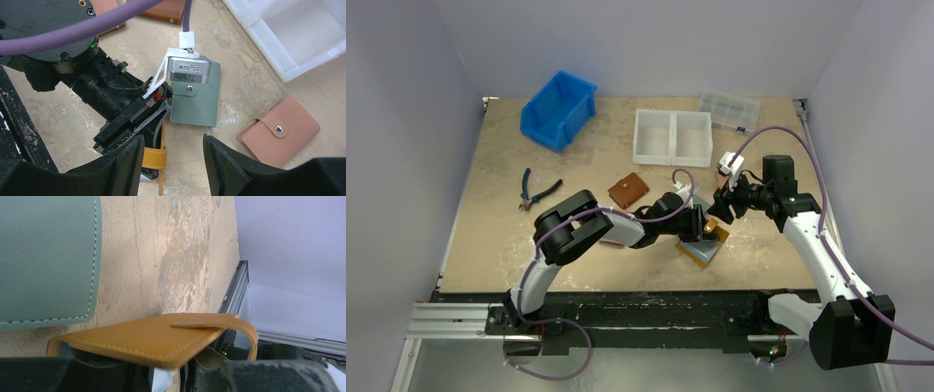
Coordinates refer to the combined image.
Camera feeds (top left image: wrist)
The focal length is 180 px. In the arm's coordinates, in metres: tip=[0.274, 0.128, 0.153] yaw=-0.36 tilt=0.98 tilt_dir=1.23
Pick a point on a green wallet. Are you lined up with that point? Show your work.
Green wallet: pixel (195, 102)
Going straight down, the gripper lands at: (175, 144)
Gap right in the picture ≈ 0.032 m
Gap up in the picture ≈ 0.062 m
Picture right, in the arm's axes = (cos(yaw), sin(yaw)) = (cos(-0.36), sin(-0.36)) = (0.936, -0.352)
Picture up, in the arm's axes = (-sin(yaw), cos(yaw)) = (0.352, 0.936)
Move = gap right × picture right + gap up × picture up = 0.032 × (0.936, -0.352) + 0.062 × (0.352, 0.936) = (0.052, 0.047) m
Target = tip + move = (0.274, 0.128) + (0.052, 0.047) = (0.326, 0.175) m
Distance to move = √(0.052² + 0.047²) = 0.070 m
Lined up (within 0.02 m)? 0.070 ≥ 0.02, so no
